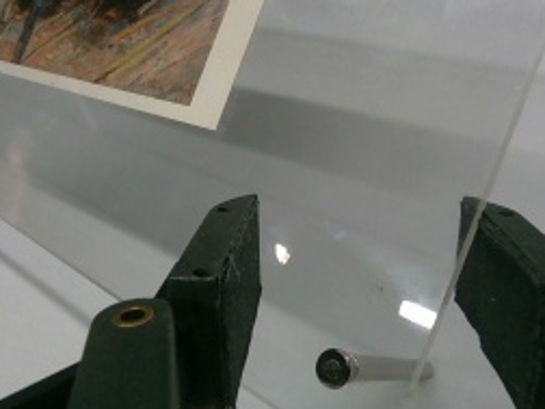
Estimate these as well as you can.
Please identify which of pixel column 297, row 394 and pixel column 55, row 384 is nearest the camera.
pixel column 55, row 384
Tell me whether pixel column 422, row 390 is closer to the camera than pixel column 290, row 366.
Yes.
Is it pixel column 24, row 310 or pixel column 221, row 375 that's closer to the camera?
pixel column 221, row 375
